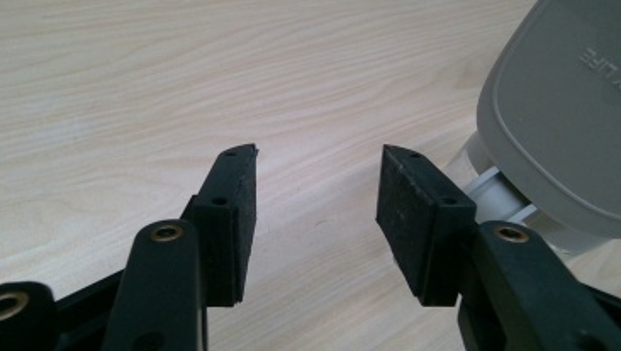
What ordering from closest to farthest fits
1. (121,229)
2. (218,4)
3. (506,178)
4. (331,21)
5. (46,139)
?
(506,178)
(121,229)
(46,139)
(218,4)
(331,21)

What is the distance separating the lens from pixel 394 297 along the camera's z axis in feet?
0.679

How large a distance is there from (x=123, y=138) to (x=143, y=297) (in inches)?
7.75

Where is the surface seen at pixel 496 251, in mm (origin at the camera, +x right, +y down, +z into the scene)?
(35, 14, 71)

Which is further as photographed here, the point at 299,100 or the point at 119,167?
the point at 299,100

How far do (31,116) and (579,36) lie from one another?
27.5cm

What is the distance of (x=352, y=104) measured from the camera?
0.293 metres

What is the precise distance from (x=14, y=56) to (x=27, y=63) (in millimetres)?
11

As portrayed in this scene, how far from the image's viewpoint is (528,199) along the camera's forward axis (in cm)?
14.5

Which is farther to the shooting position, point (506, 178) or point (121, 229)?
point (121, 229)

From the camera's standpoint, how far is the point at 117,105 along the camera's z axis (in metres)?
0.240

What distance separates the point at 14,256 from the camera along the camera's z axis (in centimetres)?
17.2

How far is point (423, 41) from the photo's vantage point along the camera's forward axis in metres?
0.373

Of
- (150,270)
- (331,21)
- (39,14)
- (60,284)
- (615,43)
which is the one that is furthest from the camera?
(331,21)

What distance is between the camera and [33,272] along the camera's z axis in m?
0.170

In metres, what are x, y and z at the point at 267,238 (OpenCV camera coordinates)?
(-0.025, 0.036, 0.210)

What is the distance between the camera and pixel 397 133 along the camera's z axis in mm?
286

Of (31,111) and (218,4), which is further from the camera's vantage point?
(218,4)

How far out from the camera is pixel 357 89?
12.01 inches

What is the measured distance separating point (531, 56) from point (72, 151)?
0.767 feet

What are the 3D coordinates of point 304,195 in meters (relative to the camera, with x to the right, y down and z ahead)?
(-0.004, 0.013, 0.233)

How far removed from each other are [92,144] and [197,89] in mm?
82

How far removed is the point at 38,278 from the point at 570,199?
0.745 ft
